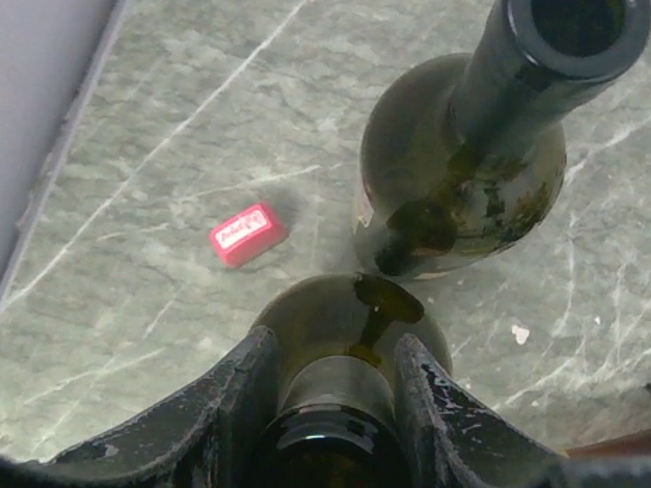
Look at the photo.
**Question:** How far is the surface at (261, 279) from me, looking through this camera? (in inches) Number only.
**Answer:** 15.7

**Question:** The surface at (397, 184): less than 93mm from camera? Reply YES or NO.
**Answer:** NO

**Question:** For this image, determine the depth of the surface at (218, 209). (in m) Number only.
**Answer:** 0.405

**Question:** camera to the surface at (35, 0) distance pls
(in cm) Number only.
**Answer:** 37.9

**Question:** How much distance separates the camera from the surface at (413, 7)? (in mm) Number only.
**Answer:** 419

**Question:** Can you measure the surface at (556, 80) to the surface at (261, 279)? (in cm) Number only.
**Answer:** 30.3

